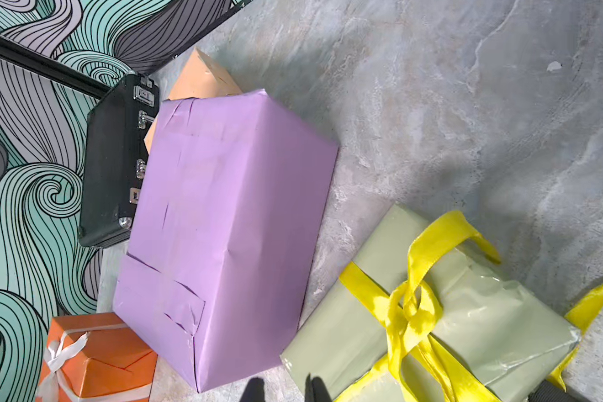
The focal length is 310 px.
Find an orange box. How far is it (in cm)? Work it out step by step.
Pixel: (112, 367)
Edges: (39, 378), (148, 399)
Apparent size = √((148 - 39)² + (399 - 378)²) = 111 px
Physical size ≈ 17.0 cm
Distance from the camera = focal length × physical size / apparent size = 310 × 17.0 / 111 = 47.5 cm
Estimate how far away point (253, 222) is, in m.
0.275
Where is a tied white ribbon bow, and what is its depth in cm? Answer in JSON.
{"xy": [57, 353], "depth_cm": 48.1}
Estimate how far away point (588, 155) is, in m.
0.222
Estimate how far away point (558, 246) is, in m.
0.223
